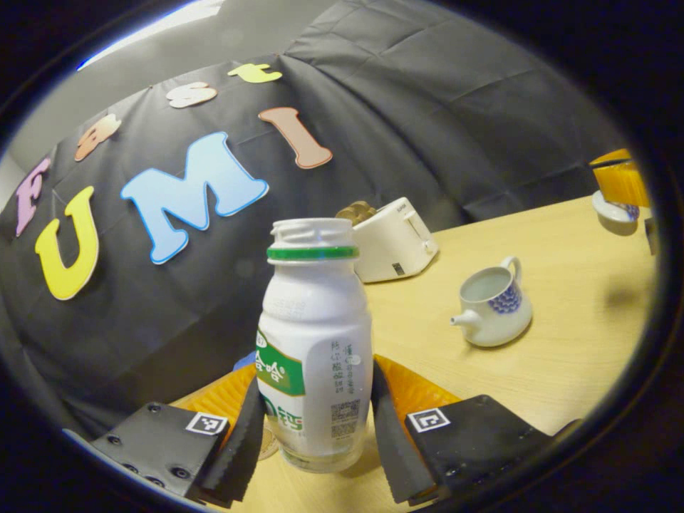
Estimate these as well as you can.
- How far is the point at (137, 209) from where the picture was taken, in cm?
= 41.1
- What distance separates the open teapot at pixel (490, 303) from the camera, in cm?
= 18.8
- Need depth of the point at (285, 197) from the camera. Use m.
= 0.586
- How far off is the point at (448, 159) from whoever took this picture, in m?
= 0.642
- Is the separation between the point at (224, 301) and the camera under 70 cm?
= Yes
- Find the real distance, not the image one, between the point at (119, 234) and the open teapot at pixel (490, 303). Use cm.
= 76.7
